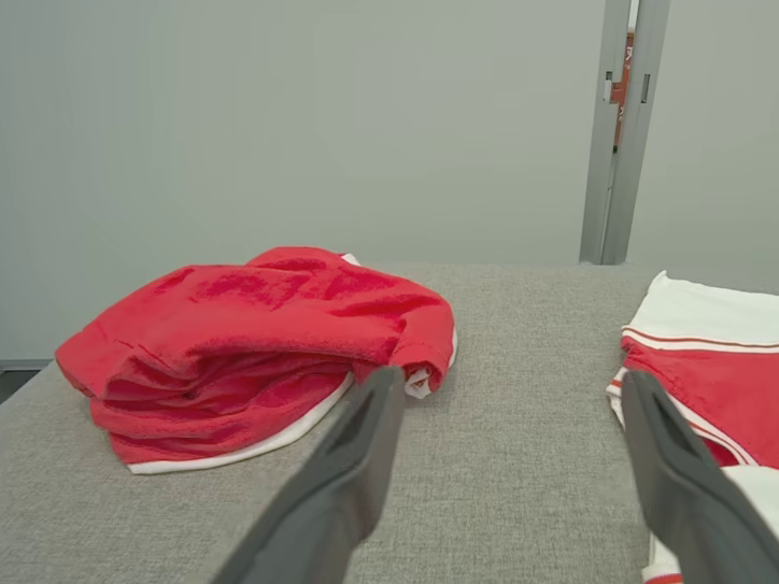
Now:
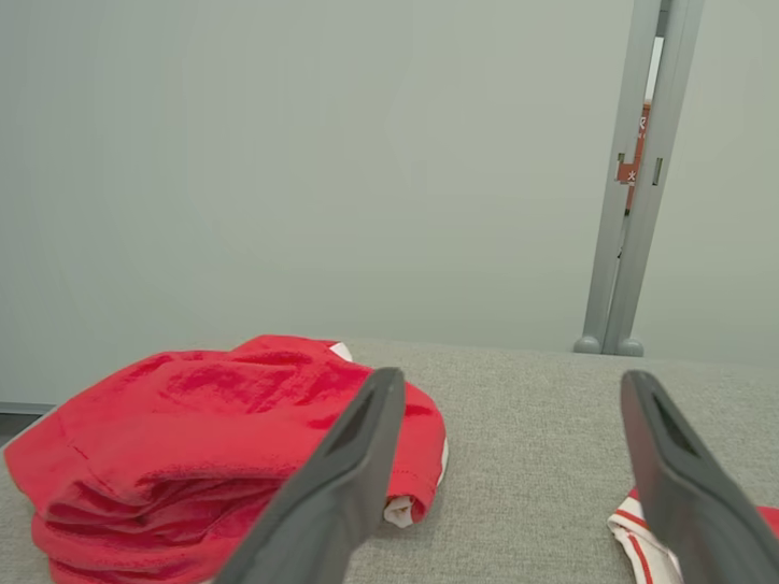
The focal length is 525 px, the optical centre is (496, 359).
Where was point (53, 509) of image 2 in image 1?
[111, 386]
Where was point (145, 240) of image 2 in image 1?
[145, 189]
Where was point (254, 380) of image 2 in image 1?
[274, 283]
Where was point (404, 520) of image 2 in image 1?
[422, 391]
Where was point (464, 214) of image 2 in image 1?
[456, 144]
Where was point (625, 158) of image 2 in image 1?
[613, 77]
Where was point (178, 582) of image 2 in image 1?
[228, 445]
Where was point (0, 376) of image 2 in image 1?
[17, 336]
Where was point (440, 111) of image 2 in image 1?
[426, 38]
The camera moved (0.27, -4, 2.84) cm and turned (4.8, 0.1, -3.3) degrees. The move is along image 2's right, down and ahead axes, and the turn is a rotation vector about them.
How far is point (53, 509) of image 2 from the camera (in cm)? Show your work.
In image 1: (111, 386)
Lens distortion: too large to triangulate
Estimated depth: about 21.0 cm
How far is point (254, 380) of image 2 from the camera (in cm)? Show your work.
In image 1: (274, 283)
Lens distortion: small
With the camera's turn undone = (274, 283) rotated by (-4.8, -0.1, 3.3) degrees = (278, 315)
Parallax in y = 315 - 380 = -65 px
Pixels from centre = 315 - 359 = -44 px
Depth = (focal length * move down - pixels from centre * move ahead) / parallax = (525 * (-4) - (-44) * 2.84) / (-65) = (-2100 - (-124.96)) / (-65) = -1975.04 / (-65) = 30.4 cm
